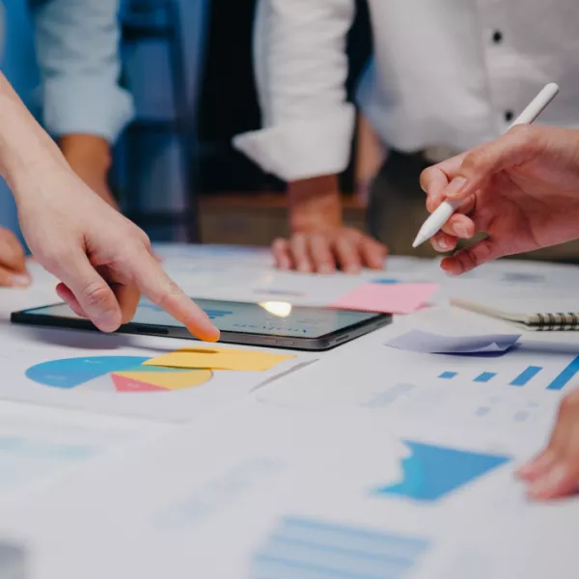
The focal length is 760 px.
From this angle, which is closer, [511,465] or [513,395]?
[511,465]

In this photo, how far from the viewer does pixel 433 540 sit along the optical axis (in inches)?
11.5

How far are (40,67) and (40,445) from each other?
1361 mm

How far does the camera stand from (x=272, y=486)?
34 centimetres

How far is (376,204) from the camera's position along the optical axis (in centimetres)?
148

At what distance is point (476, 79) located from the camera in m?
1.27

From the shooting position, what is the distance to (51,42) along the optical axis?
1.52 m

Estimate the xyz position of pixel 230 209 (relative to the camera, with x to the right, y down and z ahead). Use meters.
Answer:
(-0.23, -0.31, 2.90)

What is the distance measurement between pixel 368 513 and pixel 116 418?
177mm

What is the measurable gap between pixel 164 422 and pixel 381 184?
1101mm

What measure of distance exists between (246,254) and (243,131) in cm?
179

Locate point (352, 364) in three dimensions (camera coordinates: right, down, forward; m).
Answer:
(0.05, 0.06, 0.56)

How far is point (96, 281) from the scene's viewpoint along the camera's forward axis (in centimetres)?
59

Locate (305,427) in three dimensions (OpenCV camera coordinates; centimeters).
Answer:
(1, 8, 42)

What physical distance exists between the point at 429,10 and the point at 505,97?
0.62 feet

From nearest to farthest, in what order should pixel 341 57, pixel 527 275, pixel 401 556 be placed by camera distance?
pixel 401 556, pixel 527 275, pixel 341 57

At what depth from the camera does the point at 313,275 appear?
107 cm

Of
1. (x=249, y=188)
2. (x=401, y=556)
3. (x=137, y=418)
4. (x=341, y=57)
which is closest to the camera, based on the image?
(x=401, y=556)

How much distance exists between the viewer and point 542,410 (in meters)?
0.45

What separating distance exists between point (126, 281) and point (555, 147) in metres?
0.37

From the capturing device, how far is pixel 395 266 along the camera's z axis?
117cm

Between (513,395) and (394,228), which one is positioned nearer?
(513,395)

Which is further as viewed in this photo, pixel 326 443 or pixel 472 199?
pixel 472 199
